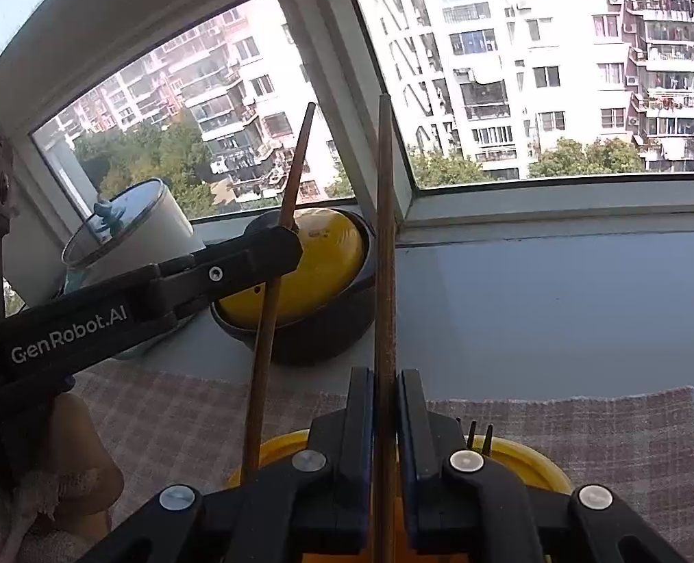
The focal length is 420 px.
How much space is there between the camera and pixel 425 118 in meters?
0.429

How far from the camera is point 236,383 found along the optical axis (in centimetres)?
40.7

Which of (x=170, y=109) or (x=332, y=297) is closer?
(x=332, y=297)

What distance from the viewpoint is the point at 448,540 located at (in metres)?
0.066

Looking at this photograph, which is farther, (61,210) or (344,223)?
(61,210)

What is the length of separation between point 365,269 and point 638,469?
0.263 metres

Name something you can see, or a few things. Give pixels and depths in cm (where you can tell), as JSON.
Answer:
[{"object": "checked cloth", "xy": [600, 429], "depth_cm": 24.8}, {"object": "yellow bowl", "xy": [525, 460], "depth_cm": 13.6}, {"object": "fork", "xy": [477, 436]}]

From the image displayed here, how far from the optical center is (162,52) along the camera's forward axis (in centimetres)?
44.9

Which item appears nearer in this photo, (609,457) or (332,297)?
(609,457)

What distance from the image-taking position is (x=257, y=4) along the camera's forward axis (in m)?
0.375

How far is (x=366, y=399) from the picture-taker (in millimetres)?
104

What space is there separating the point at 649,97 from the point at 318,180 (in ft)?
1.351

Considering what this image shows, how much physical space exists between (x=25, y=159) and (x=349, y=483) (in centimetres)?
89.4

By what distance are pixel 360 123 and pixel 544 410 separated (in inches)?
12.66

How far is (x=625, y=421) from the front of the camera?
24.4 centimetres

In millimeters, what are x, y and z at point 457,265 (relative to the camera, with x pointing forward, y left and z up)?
(427, -115, 17)

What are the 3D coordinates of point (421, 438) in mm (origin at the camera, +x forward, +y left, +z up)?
(87, -16, -34)

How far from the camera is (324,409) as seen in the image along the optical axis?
0.352 metres
